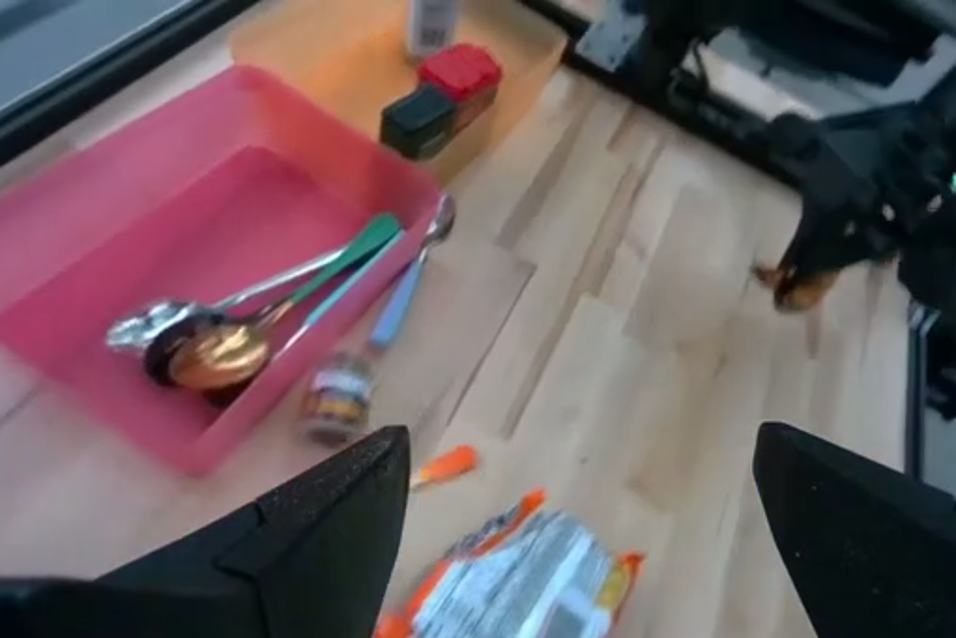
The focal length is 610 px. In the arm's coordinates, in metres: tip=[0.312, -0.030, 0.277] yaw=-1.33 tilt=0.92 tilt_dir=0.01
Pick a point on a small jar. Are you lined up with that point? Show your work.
Small jar: at (335, 401)
Going straight down, the gripper lands at: (409, 617)
Offset right in the image ≈ -0.057 m
Offset up in the image ≈ 0.117 m
Image right, in the arm's axes = (cos(yaw), sin(yaw)) = (cos(-1.33), sin(-1.33)) = (0.238, -0.971)
Image up, in the arm's axes = (-sin(yaw), cos(yaw)) = (0.971, 0.238)
Move = offset right * image right + offset up * image up = -0.057 * (0.238, -0.971) + 0.117 * (0.971, 0.238) = (0.100, 0.083) m
New position = tip + move = (0.312, -0.030) + (0.100, 0.083) = (0.412, 0.053) m
Length of the move = sqrt(0.100^2 + 0.083^2) = 0.130 m
Lined up (within 0.02 m)? 0.130 >= 0.02, so no
